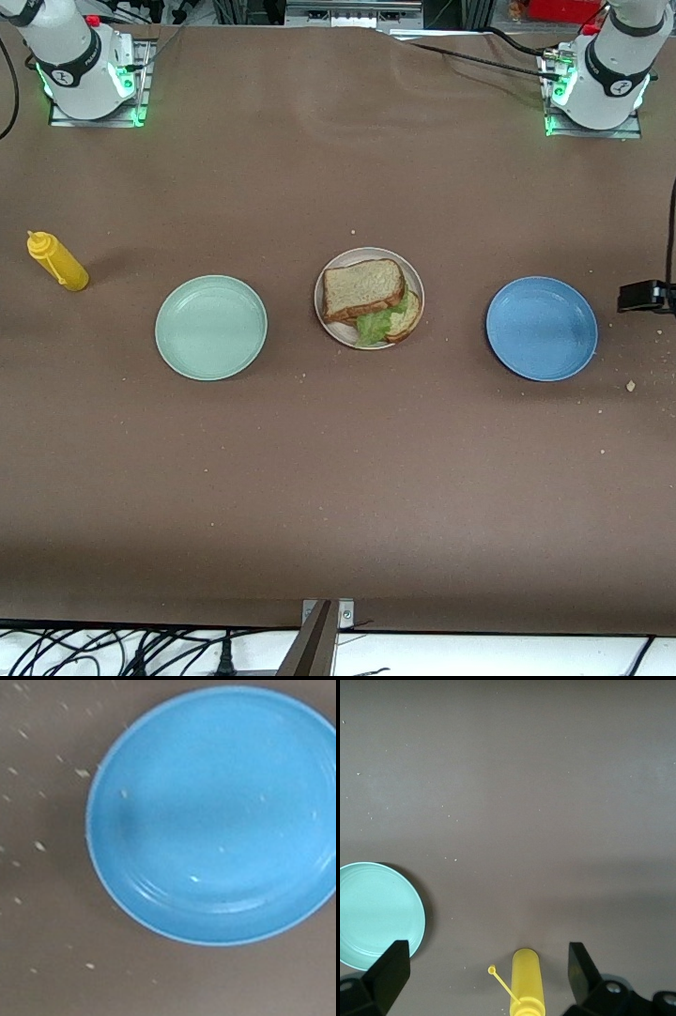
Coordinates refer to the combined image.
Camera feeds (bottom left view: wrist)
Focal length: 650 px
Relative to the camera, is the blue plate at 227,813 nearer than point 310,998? yes
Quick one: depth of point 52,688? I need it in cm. Approximately 42.8 centimetres.
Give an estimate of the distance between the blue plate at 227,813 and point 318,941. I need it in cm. That's roughly 14.3 centimetres.
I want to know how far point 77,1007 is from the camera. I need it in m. 0.542 metres.
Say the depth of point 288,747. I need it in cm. 44.6 centimetres.
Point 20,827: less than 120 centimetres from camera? yes
